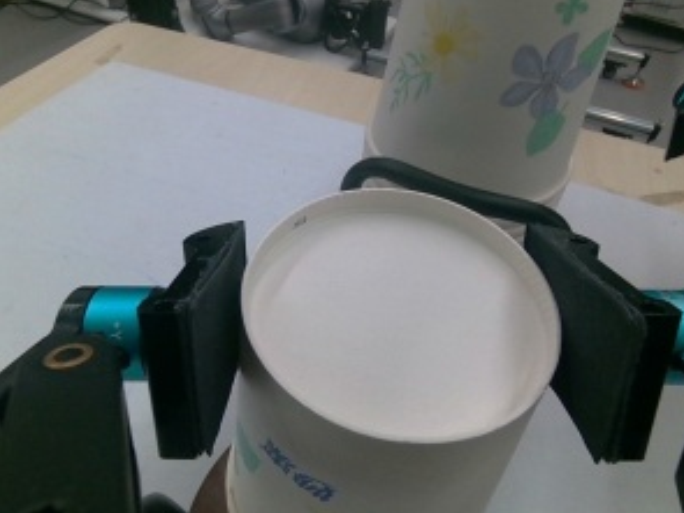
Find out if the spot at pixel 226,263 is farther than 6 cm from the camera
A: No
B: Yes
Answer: B
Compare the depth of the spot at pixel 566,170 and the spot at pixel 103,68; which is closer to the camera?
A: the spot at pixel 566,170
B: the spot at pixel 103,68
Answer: A
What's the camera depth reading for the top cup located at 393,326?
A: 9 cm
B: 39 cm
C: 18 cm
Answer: A
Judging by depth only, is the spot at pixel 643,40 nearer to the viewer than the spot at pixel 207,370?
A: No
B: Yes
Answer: A
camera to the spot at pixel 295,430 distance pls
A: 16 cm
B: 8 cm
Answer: B
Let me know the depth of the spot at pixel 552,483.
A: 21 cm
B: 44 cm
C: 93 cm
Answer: A
